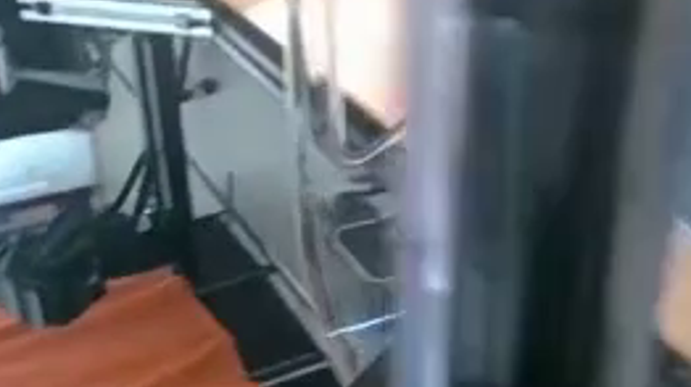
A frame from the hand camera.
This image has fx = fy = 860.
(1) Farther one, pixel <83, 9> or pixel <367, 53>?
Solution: pixel <83, 9>
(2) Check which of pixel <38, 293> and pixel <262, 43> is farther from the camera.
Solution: pixel <38, 293>
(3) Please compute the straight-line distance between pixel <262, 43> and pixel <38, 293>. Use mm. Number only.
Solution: 327
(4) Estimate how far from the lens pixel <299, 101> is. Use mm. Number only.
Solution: 510
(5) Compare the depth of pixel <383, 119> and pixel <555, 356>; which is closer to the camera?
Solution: pixel <555, 356>
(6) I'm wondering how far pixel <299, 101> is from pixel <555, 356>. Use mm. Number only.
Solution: 464
